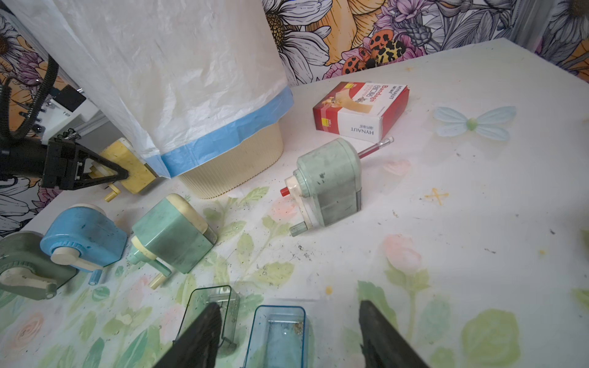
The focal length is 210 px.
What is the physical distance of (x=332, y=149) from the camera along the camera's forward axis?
0.219 meters

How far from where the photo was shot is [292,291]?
0.226 metres

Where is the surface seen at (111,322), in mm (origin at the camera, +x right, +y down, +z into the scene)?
(-224, 153, 259)

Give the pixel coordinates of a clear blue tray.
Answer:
(277, 338)

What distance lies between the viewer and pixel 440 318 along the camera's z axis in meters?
0.180

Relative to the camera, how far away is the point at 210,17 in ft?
0.637

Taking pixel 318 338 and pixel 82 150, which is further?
pixel 82 150

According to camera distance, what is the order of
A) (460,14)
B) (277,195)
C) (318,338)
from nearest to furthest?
(318,338)
(277,195)
(460,14)

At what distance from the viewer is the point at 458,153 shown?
28.8 cm

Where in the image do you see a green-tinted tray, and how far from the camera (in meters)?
(223, 295), 0.237 meters

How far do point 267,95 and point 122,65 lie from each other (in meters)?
0.139

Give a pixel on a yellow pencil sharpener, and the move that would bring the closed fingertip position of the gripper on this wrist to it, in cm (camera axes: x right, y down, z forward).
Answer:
(129,164), offset (-29.8, -10.0, 28.8)

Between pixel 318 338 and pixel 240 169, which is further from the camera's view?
pixel 240 169

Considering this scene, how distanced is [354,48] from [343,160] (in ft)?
1.457

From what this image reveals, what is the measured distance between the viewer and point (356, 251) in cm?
23.6

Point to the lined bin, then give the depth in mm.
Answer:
(178,80), 208 mm

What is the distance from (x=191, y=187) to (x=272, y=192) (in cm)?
13.9

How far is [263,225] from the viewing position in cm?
29.4

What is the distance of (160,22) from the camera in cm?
18.4

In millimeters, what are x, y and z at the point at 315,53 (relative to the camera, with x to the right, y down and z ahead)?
(70, -335, 534)

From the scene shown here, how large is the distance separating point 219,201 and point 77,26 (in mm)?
237
